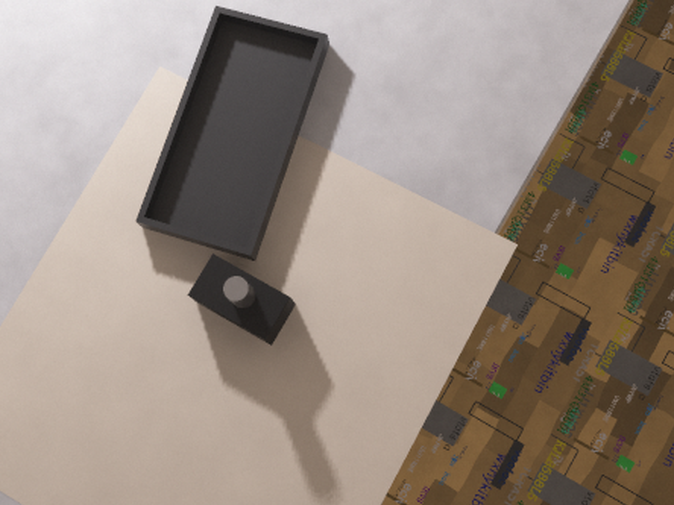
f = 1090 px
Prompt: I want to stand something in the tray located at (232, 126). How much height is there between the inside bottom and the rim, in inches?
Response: approximately 0.7 inches

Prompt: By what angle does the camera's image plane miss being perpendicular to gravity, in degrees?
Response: approximately 14°

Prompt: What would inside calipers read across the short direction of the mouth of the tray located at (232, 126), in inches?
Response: approximately 4.2 inches

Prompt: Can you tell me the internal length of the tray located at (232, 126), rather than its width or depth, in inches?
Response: approximately 8.8 inches

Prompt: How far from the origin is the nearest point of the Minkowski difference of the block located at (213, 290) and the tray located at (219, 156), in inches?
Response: approximately 0.4 inches

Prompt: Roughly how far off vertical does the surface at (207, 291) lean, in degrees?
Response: approximately 90°

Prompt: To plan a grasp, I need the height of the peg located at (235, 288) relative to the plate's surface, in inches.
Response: approximately 1.5 inches

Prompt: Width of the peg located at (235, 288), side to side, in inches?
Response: approximately 0.9 inches

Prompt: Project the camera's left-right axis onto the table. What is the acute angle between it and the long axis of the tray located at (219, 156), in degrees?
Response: approximately 72°

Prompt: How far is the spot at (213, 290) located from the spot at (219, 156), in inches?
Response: approximately 5.7 inches

